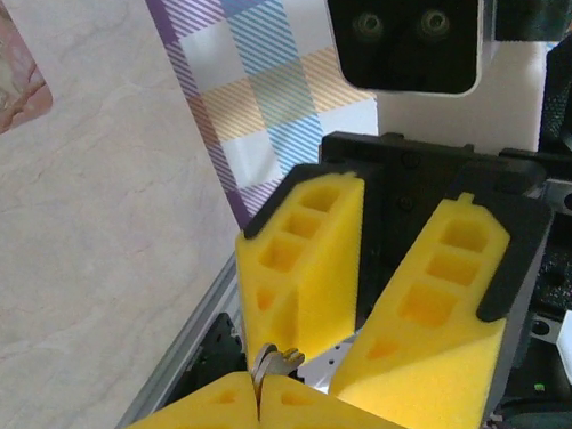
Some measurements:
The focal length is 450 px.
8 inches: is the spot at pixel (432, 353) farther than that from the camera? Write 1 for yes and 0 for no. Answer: 0
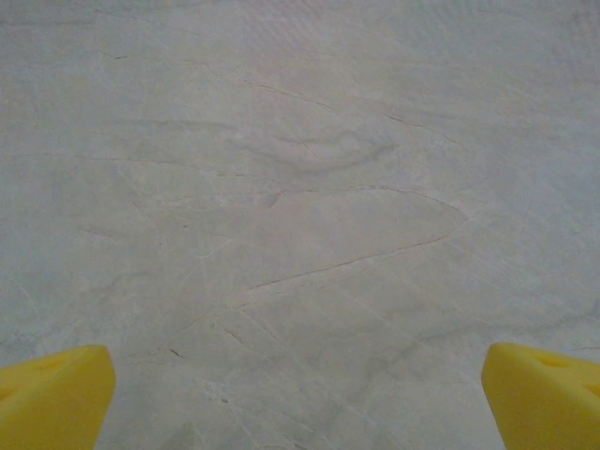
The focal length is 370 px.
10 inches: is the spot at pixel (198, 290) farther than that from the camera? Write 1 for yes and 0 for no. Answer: 0
